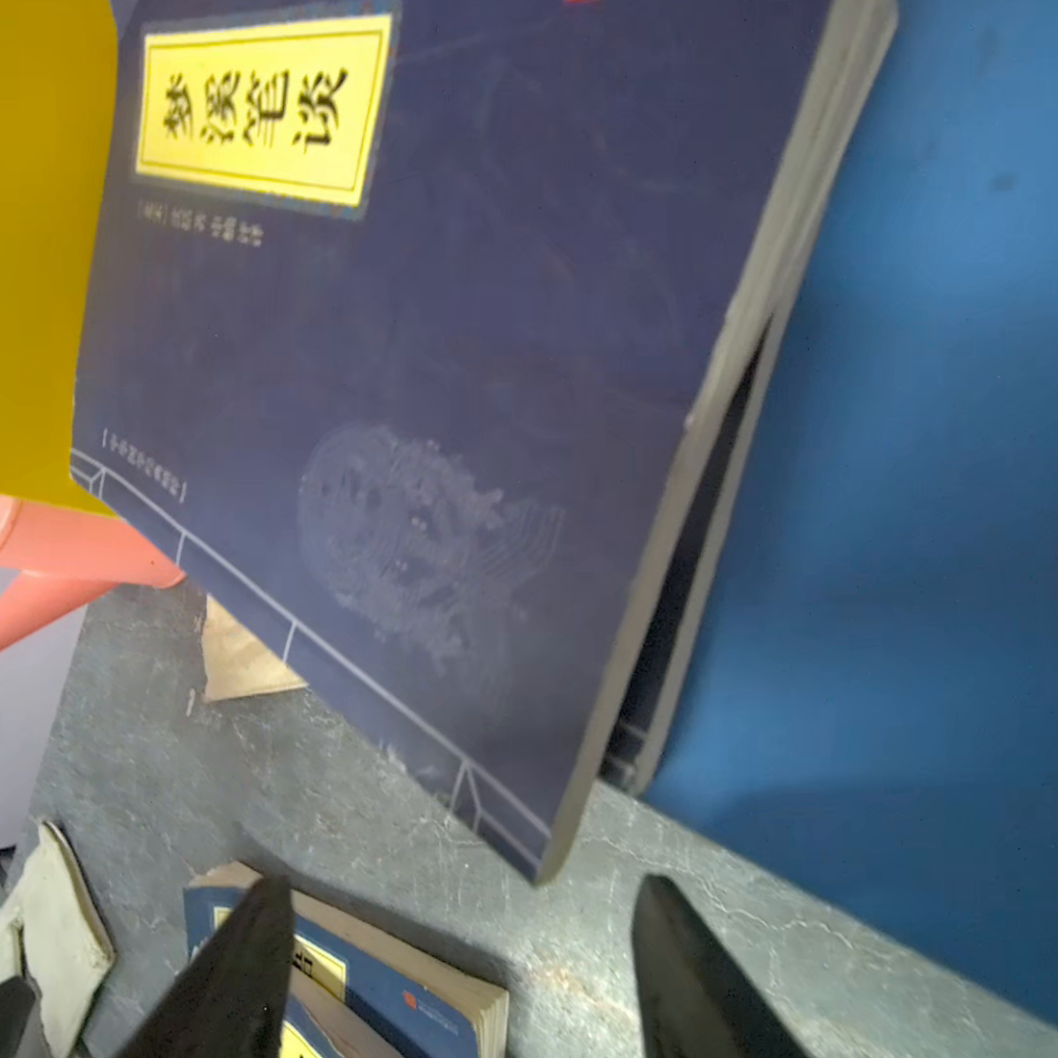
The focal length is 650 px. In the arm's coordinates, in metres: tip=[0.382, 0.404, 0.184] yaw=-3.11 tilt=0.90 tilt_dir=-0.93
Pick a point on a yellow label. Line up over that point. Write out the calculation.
Yellow label: pixel (267, 111)
Going straight down, the gripper lands at: (548, 871)
Error right in the picture ~ -0.042 m
Error up in the picture ~ 0.147 m
Picture right, in the arm's axes = (cos(yaw), sin(yaw)) = (cos(-3.11), sin(-3.11)) = (-1.000, -0.032)
Picture up, in the arm's axes = (-sin(yaw), cos(yaw)) = (0.032, -1.000)
Move = error right * picture right + error up * picture up = -0.042 * (-1.000, -0.032) + 0.147 * (0.032, -1.000) = (0.047, -0.146) m
Target = tip + move = (0.382, 0.404) + (0.047, -0.146) = (0.429, 0.258) m
Distance to move = sqrt(0.047**2 + (-0.146)**2) = 0.153 m
Lined up before the move (within 0.02 m)? 0.153 >= 0.02, so no
